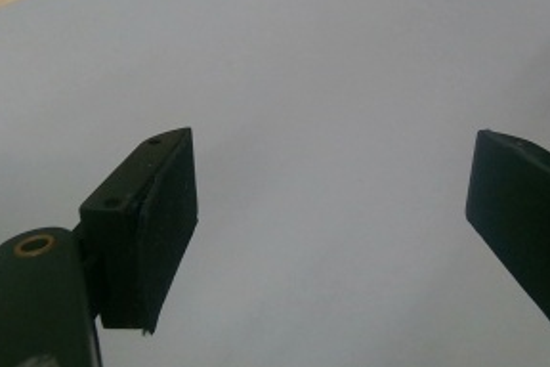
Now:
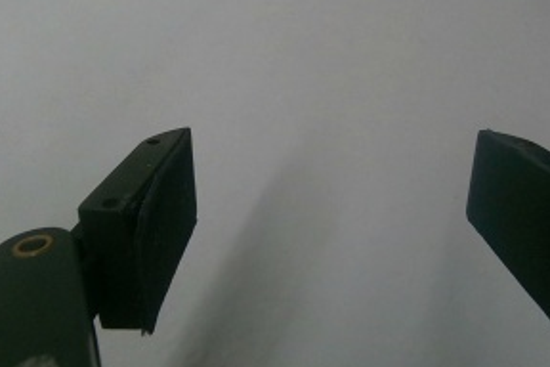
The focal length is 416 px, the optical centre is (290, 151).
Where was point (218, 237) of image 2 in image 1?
out of view
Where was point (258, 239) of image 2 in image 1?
out of view
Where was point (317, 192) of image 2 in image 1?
out of view
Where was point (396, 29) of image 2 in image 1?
out of view
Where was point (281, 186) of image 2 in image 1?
out of view
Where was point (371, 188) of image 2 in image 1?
out of view
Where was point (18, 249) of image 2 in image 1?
on the gripper
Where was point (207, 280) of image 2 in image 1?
out of view
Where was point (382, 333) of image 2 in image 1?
out of view
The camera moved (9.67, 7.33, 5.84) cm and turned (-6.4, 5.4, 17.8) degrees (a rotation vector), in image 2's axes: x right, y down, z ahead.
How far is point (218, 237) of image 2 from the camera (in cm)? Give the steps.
Same point in image 1: out of view, so can't triangulate
Depth by eye ≈ 14.7 cm
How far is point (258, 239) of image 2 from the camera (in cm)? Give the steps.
Same point in image 1: out of view, so can't triangulate
Depth by eye ≈ 14.8 cm
